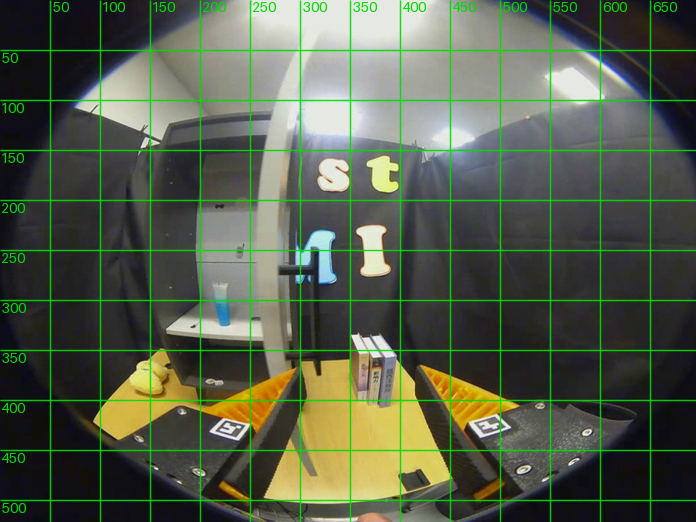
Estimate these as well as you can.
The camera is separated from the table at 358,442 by 44 cm.
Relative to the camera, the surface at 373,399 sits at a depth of 61 cm.
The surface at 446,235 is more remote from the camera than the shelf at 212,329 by 54 cm.
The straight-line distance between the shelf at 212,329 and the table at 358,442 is 52 cm.
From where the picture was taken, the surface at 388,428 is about 50 cm away.
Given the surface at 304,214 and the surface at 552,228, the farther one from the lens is the surface at 304,214.
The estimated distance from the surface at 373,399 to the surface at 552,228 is 87 cm.
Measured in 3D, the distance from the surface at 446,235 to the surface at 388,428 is 95 cm.
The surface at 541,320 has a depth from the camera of 59 cm.
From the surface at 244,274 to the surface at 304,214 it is 46 cm.
